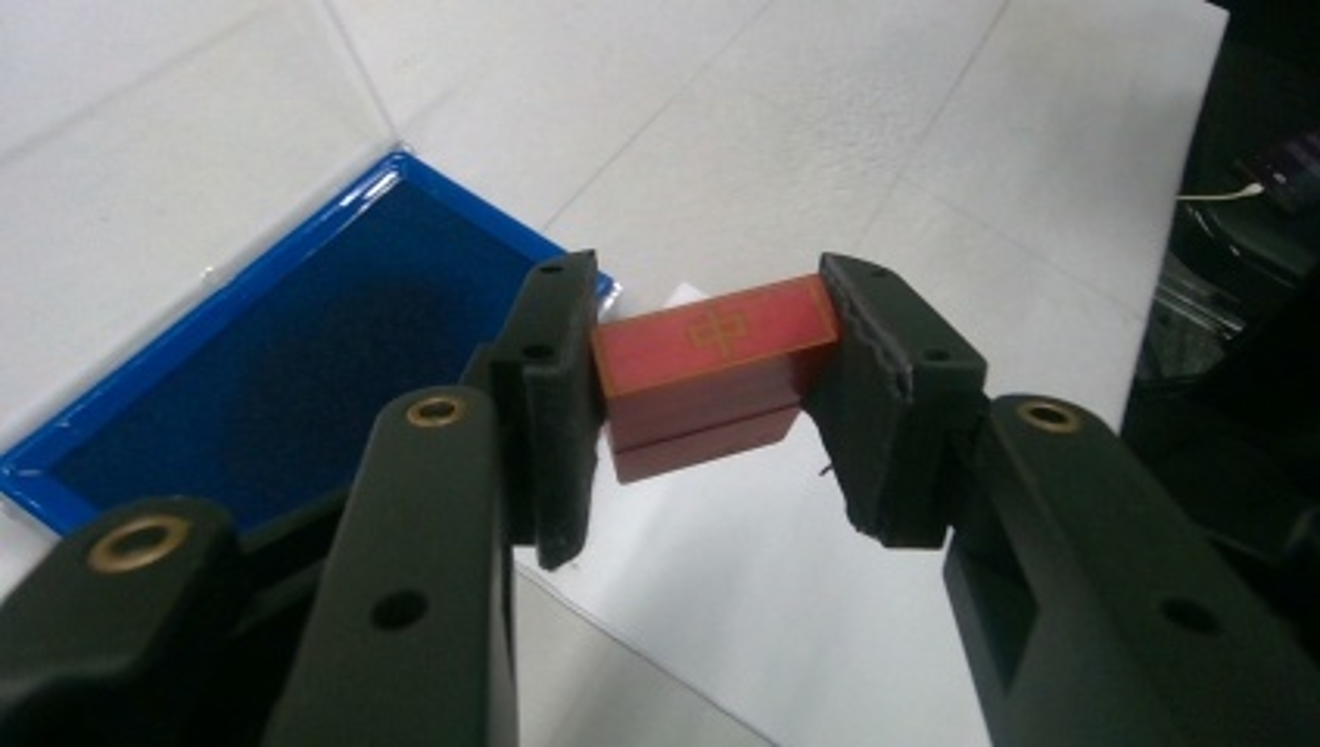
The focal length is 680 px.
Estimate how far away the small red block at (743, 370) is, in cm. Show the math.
True span ≈ 3.4 cm
Endpoints: (608, 405), (829, 349)
Span in pixels = √((829 − 608)² + (405 − 349)²) = 228 px
Depth = focal length × true span ÷ span in pixels = 680 × 3.4 ÷ 228 = 10.1 cm
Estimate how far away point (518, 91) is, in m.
0.26
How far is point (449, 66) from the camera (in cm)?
25.7
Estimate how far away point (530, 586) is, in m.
0.17
